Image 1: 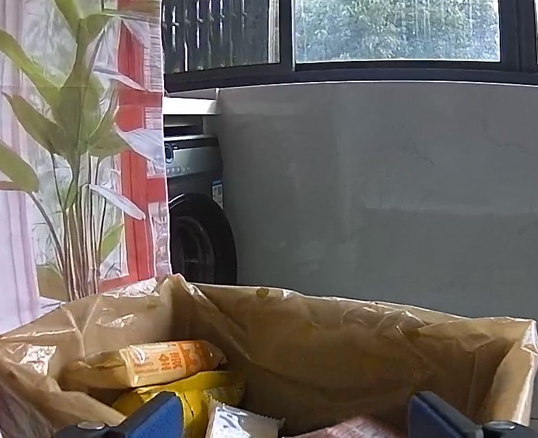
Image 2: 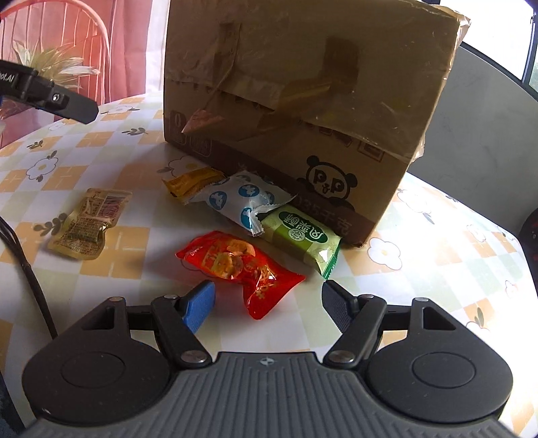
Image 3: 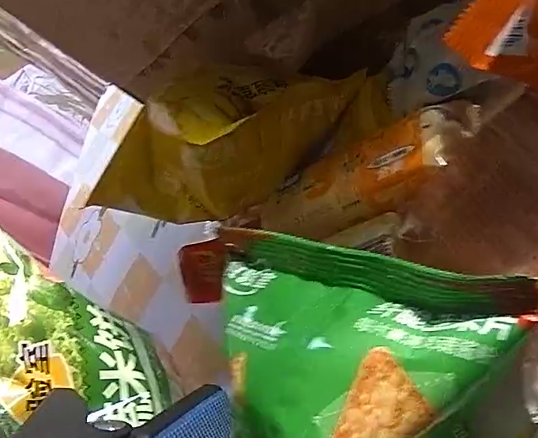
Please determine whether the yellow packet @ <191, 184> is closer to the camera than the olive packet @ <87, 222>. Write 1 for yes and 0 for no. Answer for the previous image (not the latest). 0
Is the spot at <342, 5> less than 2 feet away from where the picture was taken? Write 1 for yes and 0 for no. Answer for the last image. 1
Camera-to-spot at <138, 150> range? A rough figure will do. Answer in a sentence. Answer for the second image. The scene depth at the spot at <138, 150> is 1 foot.
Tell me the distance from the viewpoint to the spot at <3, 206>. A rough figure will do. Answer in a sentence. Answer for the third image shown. The estimated depth of the spot at <3, 206> from the camera is 2 feet.
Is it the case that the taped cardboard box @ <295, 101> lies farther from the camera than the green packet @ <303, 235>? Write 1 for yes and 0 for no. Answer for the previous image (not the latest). 0
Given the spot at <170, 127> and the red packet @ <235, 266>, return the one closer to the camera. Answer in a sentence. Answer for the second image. Comparing the spot at <170, 127> with the red packet @ <235, 266>, the nearer to the camera is the red packet @ <235, 266>.
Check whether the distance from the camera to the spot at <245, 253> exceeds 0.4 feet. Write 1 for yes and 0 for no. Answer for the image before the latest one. 1
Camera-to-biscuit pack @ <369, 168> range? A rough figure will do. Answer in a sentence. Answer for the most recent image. Relative to the camera, the biscuit pack @ <369, 168> sits at a depth of 1 foot.
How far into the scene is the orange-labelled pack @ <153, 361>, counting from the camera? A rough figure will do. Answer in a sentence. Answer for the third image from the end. The range from the camera to the orange-labelled pack @ <153, 361> is 1 foot.
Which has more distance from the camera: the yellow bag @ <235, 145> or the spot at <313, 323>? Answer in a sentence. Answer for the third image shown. Comparing how far the spot at <313, 323> and the yellow bag @ <235, 145> are from the camera, the farther is the yellow bag @ <235, 145>.
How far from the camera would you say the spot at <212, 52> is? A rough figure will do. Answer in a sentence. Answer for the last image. The spot at <212, 52> has a depth from the camera of 1 foot.
